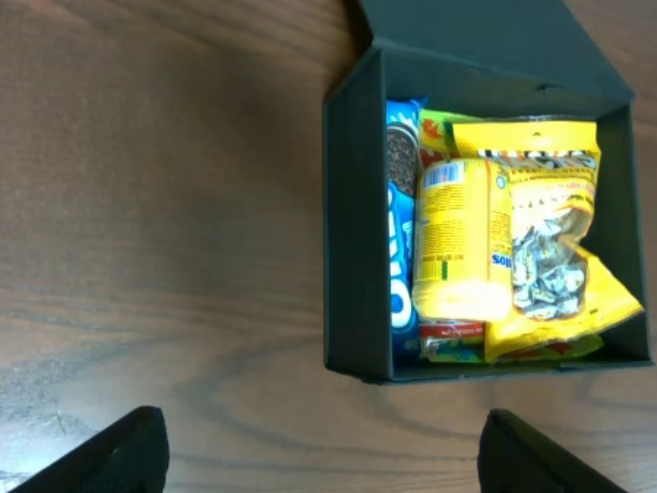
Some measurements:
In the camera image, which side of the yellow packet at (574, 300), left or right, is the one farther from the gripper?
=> right
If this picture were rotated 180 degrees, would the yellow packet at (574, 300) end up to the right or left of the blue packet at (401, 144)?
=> left
